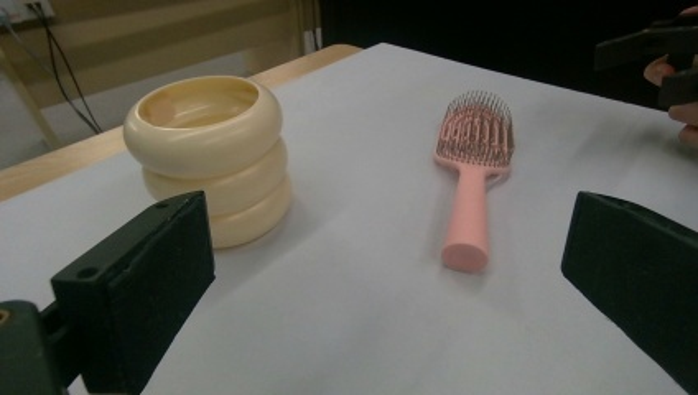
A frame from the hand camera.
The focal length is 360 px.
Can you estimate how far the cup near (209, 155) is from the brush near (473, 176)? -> approximately 20.6 centimetres
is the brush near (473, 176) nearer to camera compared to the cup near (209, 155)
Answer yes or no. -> no
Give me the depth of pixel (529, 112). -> approximately 42.3 centimetres
